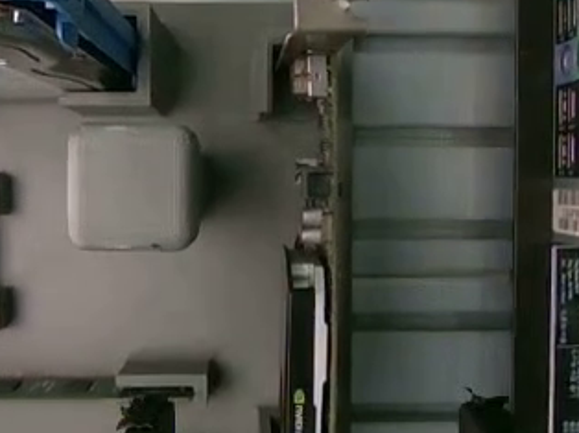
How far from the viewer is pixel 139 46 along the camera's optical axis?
25.9 centimetres

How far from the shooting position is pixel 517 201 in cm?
29.7

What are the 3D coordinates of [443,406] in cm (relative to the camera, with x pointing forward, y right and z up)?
(31.4, 6.6, -8.1)

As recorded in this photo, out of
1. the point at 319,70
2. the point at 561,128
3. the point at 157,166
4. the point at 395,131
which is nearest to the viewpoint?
the point at 157,166

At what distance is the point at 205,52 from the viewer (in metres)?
0.30

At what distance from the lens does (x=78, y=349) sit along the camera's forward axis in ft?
0.99

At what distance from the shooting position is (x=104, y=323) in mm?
302

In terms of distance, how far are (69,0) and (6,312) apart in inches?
6.89

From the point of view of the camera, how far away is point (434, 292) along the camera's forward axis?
311mm

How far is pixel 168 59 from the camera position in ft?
0.94

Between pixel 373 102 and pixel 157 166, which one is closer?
pixel 157 166

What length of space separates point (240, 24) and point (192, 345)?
135 mm

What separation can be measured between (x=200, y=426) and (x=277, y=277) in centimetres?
7.1

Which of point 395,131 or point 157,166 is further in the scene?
point 395,131

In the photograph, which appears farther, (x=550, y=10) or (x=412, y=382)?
(x=412, y=382)

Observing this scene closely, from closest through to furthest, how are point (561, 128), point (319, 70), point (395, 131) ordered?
point (319, 70) → point (561, 128) → point (395, 131)

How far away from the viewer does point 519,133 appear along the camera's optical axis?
29.4cm

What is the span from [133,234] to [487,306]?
7.66 inches

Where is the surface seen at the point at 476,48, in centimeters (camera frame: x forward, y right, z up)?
(30.5, 7.9, 7.1)

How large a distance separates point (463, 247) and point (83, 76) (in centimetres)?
17.1

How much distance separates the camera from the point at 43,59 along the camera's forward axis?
193mm

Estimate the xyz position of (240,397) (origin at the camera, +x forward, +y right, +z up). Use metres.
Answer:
(0.307, -0.021, -0.076)

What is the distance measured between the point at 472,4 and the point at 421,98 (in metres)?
0.04
